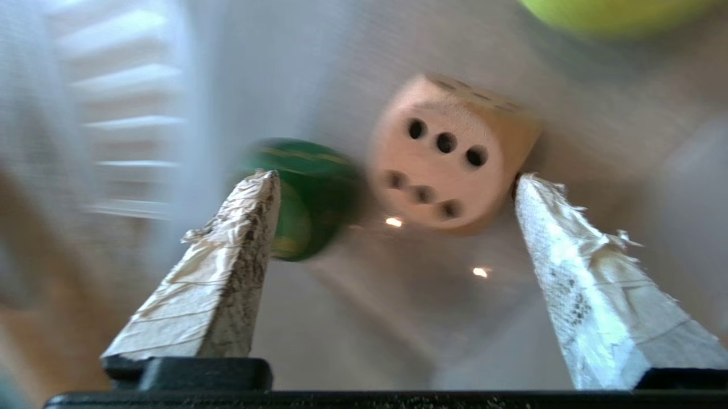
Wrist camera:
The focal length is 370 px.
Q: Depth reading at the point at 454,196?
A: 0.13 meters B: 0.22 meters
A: A
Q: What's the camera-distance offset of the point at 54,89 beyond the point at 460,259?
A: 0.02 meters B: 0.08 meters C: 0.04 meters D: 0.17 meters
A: D
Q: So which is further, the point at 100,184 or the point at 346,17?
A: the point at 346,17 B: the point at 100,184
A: B
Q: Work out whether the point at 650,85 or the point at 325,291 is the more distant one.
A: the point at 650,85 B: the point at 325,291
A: B
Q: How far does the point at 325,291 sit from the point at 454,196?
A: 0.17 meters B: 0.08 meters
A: A
